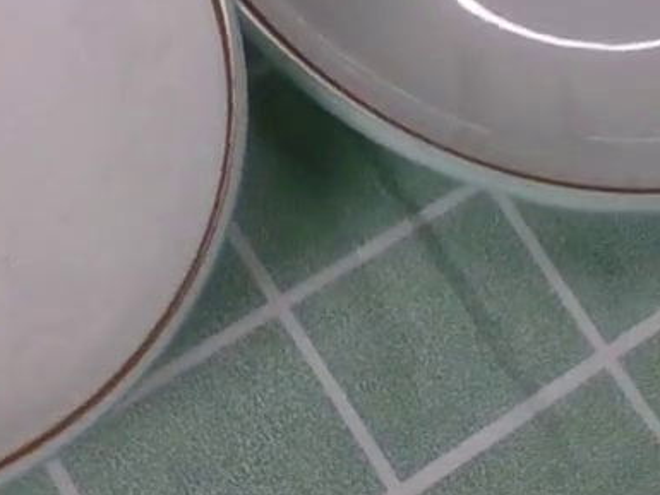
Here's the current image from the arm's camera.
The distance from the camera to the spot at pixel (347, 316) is 0.277 m.
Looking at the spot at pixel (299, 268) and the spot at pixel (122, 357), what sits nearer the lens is the spot at pixel (122, 357).
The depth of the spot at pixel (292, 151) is 0.282 m.
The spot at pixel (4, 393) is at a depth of 0.247 m.
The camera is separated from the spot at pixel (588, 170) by 0.276 m.
